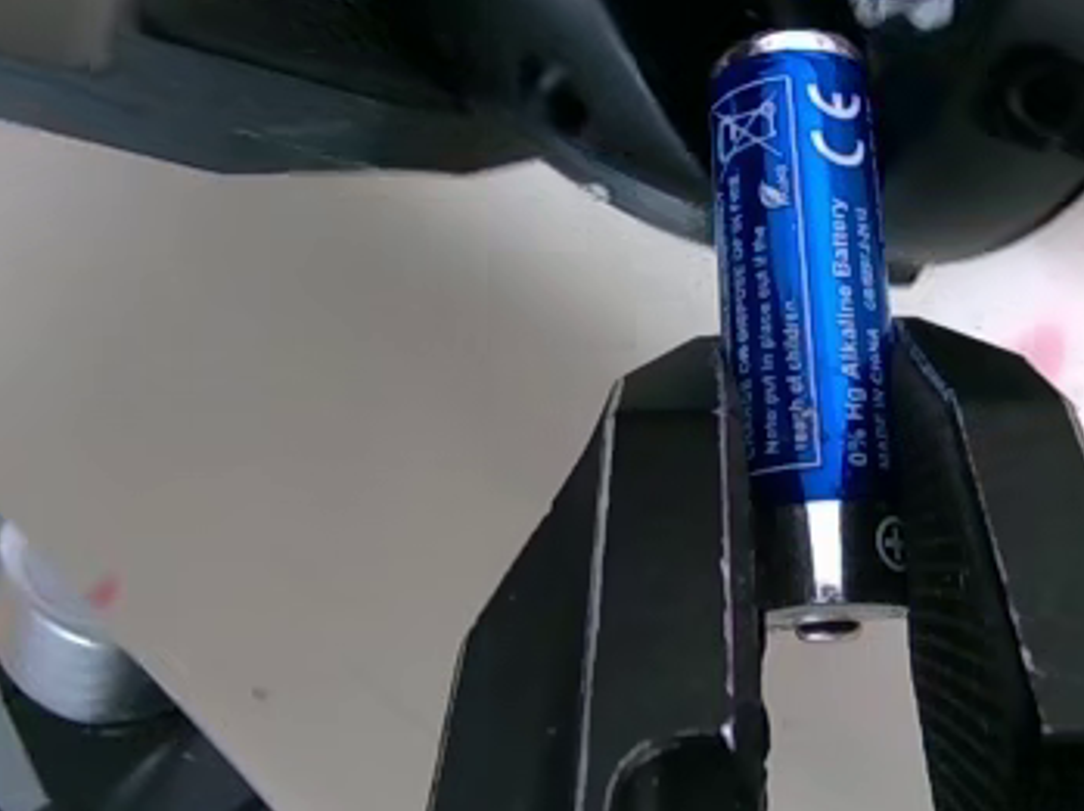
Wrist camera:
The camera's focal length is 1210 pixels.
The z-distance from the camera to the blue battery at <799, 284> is 0.09m.
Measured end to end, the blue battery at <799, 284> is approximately 0.05m.
